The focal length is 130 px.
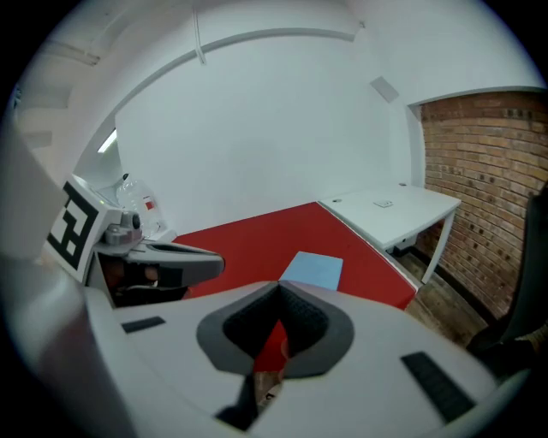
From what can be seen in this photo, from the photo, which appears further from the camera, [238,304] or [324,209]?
[324,209]

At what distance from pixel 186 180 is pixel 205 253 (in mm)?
948

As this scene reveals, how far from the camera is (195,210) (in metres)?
0.90

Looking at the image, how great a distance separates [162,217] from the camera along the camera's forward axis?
891 mm

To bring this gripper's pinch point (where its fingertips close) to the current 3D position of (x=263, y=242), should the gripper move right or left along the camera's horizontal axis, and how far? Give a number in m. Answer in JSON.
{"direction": "left", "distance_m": 0.059}

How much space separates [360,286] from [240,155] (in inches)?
35.83

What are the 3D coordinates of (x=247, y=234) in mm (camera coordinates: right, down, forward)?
(-170, 93, 705)

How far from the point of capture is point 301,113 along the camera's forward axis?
2.351 feet

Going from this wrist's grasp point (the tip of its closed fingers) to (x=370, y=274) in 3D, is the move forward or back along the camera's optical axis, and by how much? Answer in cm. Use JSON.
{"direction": "forward", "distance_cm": 18.9}

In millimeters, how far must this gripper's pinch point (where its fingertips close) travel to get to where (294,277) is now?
281

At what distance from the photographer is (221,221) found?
3.084ft

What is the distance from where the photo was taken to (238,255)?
1.776 feet

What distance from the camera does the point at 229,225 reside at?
2.971ft

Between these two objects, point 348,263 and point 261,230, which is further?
point 261,230

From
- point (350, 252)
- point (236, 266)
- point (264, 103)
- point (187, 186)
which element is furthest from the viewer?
point (187, 186)

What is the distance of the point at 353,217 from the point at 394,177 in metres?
0.81

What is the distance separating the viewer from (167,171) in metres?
0.78

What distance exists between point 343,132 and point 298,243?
85.2 cm

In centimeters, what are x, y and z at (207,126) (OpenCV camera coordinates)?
(-47.3, -62.4, 70.5)

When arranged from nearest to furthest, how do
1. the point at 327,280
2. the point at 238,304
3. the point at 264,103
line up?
the point at 238,304 < the point at 327,280 < the point at 264,103

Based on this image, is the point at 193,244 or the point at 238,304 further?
the point at 193,244

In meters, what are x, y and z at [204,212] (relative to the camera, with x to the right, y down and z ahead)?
(-0.557, -0.043, 0.907)

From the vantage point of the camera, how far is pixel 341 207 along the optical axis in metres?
0.73

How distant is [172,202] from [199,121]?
25.32 inches

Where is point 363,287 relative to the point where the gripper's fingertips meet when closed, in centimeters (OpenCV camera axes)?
(22.4, 12.1, 16.3)

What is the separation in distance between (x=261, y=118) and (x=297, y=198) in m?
0.60

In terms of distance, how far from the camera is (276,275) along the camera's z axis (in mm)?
393
